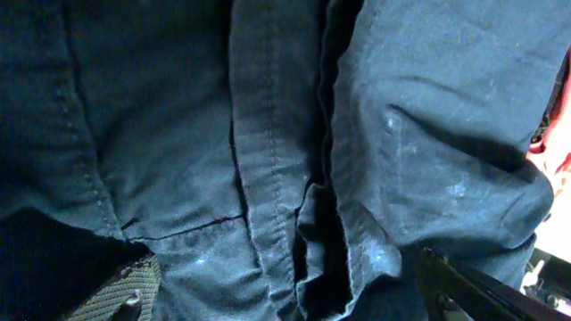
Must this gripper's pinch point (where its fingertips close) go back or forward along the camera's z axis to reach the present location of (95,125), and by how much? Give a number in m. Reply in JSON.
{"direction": "back", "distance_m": 0.020}

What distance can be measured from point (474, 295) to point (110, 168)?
0.321ft

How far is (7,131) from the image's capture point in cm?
6.6

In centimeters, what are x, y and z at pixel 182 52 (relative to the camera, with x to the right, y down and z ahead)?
(-2.9, -3.0, 8.0)

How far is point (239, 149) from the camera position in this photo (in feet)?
0.327

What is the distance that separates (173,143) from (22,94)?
0.035 meters

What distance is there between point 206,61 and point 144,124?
0.025 m

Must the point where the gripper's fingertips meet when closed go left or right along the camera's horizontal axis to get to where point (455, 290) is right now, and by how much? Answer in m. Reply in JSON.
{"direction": "right", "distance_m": 0.043}

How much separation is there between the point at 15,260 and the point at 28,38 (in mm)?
56

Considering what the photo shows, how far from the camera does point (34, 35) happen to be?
0.062 metres

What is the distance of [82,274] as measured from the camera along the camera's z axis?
0.086m

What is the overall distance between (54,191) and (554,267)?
10.350ft

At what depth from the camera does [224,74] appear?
3.49 inches

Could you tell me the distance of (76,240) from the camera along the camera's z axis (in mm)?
82

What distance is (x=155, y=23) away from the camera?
0.074 meters

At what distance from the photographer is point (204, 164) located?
0.311 feet

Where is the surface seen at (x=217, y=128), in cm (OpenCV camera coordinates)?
(-2.3, -1.0, 9.3)

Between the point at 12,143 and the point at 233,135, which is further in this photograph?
the point at 233,135

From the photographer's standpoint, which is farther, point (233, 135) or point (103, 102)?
point (233, 135)

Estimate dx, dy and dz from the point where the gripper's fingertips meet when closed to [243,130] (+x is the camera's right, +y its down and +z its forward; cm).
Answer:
(-1.4, -4.4, 0.3)

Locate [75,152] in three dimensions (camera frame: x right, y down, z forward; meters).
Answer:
(-0.055, -0.002, 0.074)

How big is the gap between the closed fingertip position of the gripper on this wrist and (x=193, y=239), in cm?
3.3

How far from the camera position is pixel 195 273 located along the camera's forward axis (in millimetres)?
107

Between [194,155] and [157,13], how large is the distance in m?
0.041
